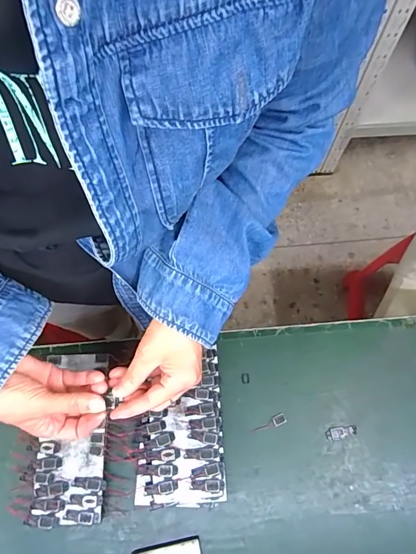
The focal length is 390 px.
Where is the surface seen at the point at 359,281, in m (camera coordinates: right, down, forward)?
(0.477, 0.017, 1.229)

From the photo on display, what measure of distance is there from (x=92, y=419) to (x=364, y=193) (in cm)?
136.3

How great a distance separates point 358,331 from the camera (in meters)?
0.552

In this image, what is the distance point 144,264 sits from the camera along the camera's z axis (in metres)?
0.401

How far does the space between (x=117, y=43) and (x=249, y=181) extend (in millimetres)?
202

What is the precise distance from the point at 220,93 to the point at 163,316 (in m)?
0.213

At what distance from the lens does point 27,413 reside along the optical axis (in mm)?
358

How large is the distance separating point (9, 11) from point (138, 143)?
0.087 meters

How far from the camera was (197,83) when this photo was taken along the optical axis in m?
0.205

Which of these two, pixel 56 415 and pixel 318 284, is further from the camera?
pixel 318 284

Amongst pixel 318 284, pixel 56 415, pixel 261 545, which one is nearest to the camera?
pixel 56 415

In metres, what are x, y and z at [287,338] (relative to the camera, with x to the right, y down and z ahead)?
(0.113, 0.088, 0.548)

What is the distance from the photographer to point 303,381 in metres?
0.524

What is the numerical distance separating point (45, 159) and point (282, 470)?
442 mm

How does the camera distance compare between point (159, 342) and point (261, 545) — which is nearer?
point (159, 342)

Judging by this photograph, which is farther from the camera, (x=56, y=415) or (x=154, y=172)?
(x=56, y=415)

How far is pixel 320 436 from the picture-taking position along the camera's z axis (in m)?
0.498

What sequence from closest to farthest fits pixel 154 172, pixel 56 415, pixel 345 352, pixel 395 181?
pixel 154 172 → pixel 56 415 → pixel 345 352 → pixel 395 181

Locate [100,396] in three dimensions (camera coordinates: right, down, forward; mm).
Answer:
(-107, 120, 382)

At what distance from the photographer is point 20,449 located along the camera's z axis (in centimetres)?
46.2

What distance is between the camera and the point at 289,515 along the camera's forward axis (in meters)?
0.459

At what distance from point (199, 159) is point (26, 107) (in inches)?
3.98

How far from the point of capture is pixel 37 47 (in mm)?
168
